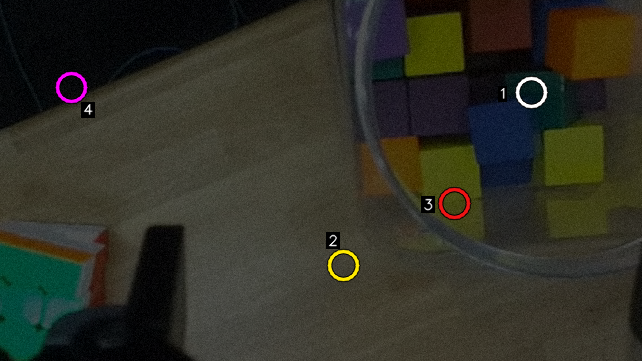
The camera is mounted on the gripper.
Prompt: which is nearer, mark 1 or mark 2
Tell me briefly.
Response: Mark 1 is nearer.

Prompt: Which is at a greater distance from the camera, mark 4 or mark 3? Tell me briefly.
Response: Mark 4.

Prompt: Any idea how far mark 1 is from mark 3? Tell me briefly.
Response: Straight line: 59 mm.

